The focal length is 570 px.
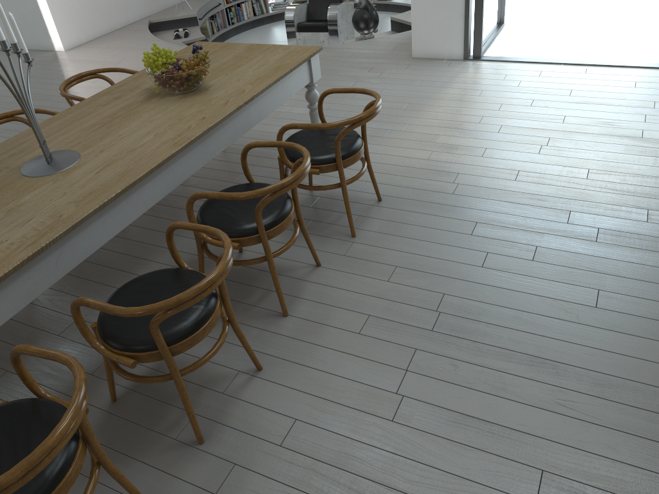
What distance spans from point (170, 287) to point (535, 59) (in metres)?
4.34

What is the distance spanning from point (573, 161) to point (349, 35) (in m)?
5.58

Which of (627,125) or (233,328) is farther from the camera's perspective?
(627,125)

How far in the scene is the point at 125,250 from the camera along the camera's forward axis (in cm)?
342

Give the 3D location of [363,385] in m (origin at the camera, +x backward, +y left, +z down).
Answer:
(-2.39, -0.14, 0.65)

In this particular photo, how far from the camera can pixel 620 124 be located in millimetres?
4080

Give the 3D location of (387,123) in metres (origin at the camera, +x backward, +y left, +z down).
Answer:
(-4.52, -0.46, -0.85)

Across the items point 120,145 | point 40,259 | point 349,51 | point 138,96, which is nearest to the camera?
point 40,259

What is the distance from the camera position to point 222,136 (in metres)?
2.97

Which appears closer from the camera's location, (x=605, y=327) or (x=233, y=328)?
(x=233, y=328)

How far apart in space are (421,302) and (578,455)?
0.97 meters

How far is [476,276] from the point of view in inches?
114

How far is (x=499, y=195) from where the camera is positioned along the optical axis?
348cm

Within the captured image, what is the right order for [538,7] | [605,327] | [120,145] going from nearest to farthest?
[605,327] < [120,145] < [538,7]

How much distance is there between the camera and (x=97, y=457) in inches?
71.8

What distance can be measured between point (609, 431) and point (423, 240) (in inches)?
54.5

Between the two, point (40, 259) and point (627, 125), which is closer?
point (40, 259)

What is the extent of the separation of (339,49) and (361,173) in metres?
3.41

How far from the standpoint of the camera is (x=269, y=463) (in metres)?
2.14

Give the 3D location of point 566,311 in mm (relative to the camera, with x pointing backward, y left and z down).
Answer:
(-2622, -1087, 373)

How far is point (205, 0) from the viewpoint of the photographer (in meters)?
9.07

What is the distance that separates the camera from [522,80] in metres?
4.95

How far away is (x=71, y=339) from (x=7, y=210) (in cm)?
80
